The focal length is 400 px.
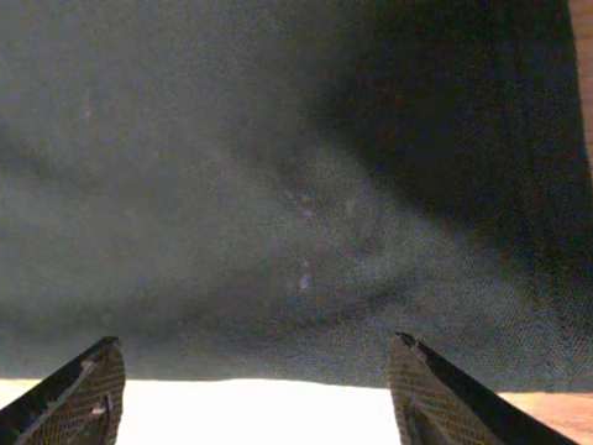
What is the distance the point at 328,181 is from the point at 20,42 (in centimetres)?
14.8

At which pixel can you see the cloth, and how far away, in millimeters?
(231, 186), 150 millimeters

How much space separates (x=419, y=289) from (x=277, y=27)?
0.10 metres

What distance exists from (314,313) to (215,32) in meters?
0.11

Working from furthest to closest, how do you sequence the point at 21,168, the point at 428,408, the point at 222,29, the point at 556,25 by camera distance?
the point at 21,168 → the point at 222,29 → the point at 556,25 → the point at 428,408

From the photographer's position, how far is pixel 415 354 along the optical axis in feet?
0.28

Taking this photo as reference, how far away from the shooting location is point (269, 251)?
154 mm

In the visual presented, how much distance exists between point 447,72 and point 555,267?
0.07 m

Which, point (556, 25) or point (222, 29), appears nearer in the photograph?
point (556, 25)

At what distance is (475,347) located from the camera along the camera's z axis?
14.4cm

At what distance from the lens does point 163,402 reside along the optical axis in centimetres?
18.1

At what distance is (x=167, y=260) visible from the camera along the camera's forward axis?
0.16 m

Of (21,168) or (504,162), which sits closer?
(504,162)

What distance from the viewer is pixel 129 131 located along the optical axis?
157 mm

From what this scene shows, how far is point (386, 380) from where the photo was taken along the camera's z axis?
5.97 inches

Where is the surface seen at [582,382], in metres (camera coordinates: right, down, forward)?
(0.091, 0.051, 0.138)

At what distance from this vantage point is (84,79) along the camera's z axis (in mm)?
159

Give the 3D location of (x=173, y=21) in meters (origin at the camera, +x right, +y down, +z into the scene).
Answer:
(-0.046, -0.076, 0.145)
